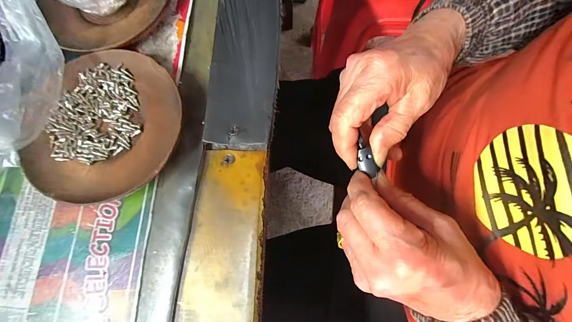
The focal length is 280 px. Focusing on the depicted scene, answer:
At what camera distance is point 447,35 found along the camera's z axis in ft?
0.653

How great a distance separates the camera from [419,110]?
19.5 centimetres

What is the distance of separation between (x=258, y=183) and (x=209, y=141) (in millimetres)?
47

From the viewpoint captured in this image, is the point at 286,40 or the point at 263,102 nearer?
the point at 263,102

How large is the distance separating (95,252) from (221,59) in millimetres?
166

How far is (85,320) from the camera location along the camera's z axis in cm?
18.3

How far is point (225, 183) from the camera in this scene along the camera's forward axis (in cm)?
20.3

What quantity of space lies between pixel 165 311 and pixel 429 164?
254mm

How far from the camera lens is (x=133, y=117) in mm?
210

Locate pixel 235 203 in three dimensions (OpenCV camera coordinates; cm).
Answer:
(-3.7, 3.1, 20.0)

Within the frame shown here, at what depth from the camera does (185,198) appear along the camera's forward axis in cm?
19.6

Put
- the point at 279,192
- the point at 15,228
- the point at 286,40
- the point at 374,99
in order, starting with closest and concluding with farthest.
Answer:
1. the point at 374,99
2. the point at 15,228
3. the point at 279,192
4. the point at 286,40

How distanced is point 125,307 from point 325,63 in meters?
0.593

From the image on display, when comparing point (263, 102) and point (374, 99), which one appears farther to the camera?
point (263, 102)

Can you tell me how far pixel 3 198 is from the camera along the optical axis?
20.4cm

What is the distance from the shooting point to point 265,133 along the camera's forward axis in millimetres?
203

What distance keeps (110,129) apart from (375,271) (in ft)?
0.682

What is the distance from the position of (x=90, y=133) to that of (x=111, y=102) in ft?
0.089

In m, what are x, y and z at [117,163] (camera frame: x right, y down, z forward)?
(-0.121, 0.002, 0.199)

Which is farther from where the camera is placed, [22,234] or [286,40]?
[286,40]

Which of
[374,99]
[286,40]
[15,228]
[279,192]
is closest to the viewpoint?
[374,99]

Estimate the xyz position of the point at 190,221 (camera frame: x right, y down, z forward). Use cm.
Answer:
(-6.7, 4.2, 19.3)

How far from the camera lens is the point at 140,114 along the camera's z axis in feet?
0.693
